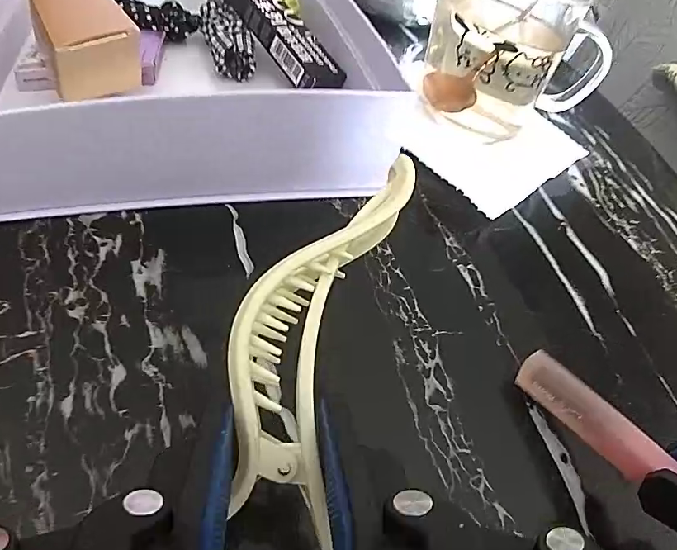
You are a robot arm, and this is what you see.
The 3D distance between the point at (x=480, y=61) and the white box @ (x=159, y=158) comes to 7in.
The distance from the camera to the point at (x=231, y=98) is 7in.
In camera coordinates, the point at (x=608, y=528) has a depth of 6in.
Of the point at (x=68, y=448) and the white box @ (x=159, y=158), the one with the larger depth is the white box @ (x=159, y=158).
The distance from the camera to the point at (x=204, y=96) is 7in.
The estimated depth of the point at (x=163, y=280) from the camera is 8in.
